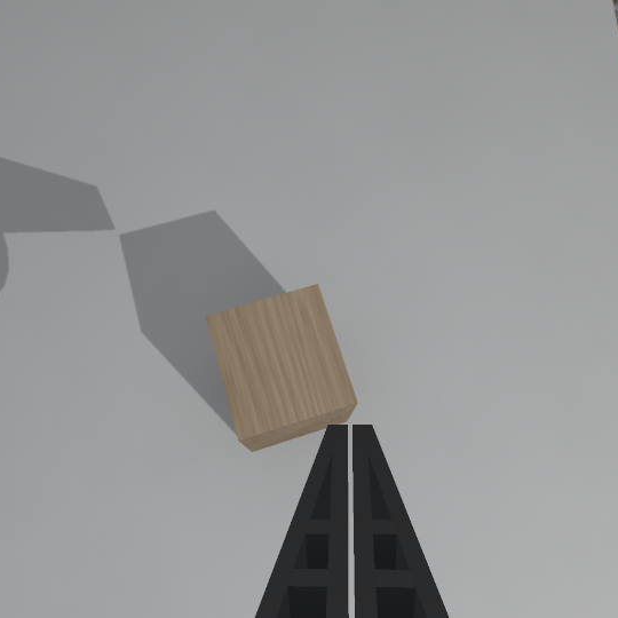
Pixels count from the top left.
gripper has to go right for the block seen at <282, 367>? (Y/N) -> N
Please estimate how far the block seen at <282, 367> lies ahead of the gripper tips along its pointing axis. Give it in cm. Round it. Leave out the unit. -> 5
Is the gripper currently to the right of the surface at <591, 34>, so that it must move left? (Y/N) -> N
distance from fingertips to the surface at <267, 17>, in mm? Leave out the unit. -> 230
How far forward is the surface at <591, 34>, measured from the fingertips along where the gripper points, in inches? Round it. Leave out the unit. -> 9
